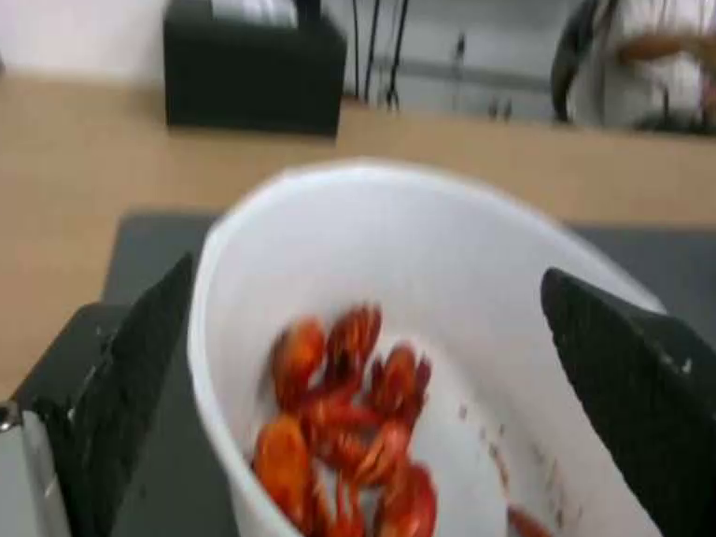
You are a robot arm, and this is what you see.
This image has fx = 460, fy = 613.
Which has the larger distance to the camera, the point at (x=297, y=505) or the point at (x=657, y=500)?
=> point at (x=297, y=505)
Which has the larger distance to the camera, the point at (x=290, y=246) or the point at (x=544, y=204)?
=> point at (x=544, y=204)
Which has the larger distance to the camera, the point at (x=534, y=49) or the point at (x=222, y=240)?
=> point at (x=534, y=49)
How far is the point at (x=88, y=92) from where the picture was taken (centimeters)? Number only.
=> 55.2
How far is the point at (x=290, y=246) from the point at (x=544, y=204) (centimeters)? Number only.
=> 39.9
Calculate the distance from the point at (x=222, y=240) to the point at (x=297, y=505). In centimeters, please. Number only.
=> 10.0
